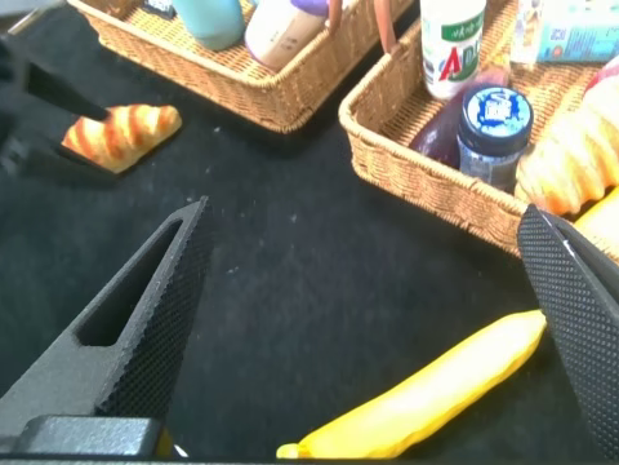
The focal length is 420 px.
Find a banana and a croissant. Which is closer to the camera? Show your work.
Banana: pixel (427, 401), depth ~ 26.8 cm
Croissant: pixel (120, 133), depth ~ 45.2 cm
Comparison: 26.8 < 45.2
Answer: banana
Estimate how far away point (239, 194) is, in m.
0.421
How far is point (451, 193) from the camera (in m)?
0.323
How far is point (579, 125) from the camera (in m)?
0.277
